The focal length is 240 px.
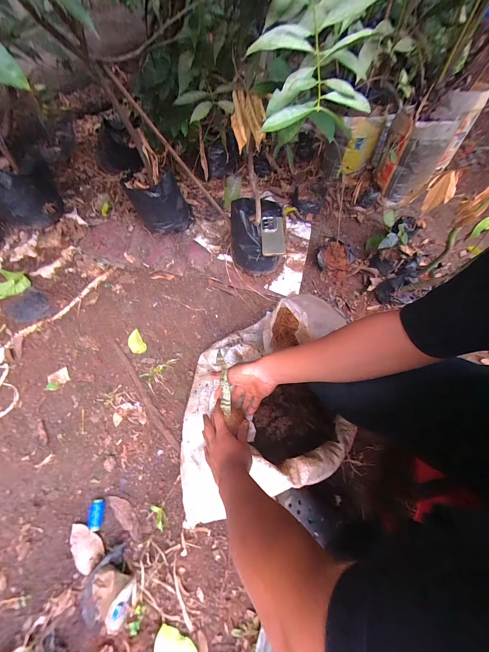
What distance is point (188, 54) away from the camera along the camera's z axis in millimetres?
724

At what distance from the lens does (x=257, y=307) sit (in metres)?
0.86

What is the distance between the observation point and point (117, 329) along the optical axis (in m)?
0.80

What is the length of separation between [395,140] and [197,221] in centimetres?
92.9

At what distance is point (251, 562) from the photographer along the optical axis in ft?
0.77

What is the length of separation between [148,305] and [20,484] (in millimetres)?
562

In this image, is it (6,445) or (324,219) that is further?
(324,219)

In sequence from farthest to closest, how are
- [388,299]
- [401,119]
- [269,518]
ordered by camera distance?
[401,119]
[388,299]
[269,518]

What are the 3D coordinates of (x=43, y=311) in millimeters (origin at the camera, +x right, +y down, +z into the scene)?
(-683, -51, 830)

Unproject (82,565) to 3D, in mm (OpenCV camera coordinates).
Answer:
(-339, 502, 513)

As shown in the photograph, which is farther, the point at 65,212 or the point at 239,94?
the point at 65,212

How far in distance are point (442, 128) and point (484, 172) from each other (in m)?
0.94

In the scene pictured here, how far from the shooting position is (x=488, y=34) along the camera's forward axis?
90.4cm

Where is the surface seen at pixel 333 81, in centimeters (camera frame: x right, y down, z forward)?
(14.4, -39.7, 39.7)

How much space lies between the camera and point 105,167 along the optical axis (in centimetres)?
121.6

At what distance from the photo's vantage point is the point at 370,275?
0.96 m

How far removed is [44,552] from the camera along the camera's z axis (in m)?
0.53

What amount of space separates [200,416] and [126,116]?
2.667 feet

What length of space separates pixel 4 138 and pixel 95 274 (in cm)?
58.5

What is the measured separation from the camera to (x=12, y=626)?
475mm

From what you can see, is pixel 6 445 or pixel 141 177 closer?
pixel 6 445

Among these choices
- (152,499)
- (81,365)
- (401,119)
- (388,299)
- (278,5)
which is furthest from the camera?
(401,119)

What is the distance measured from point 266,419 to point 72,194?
134.9 cm
